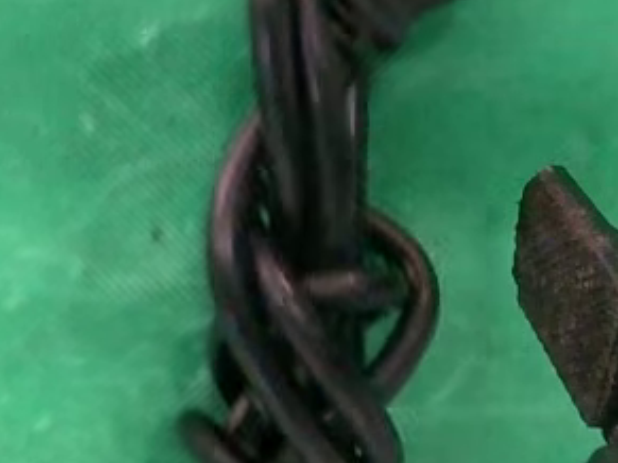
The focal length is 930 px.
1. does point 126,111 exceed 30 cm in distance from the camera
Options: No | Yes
No
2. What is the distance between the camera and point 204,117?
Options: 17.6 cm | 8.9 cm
17.6 cm
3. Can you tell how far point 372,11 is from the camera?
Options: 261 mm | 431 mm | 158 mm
158 mm
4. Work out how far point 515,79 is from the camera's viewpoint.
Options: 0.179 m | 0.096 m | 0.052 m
0.179 m
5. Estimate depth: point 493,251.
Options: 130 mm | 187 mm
187 mm
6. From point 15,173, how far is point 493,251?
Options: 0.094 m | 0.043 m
0.094 m
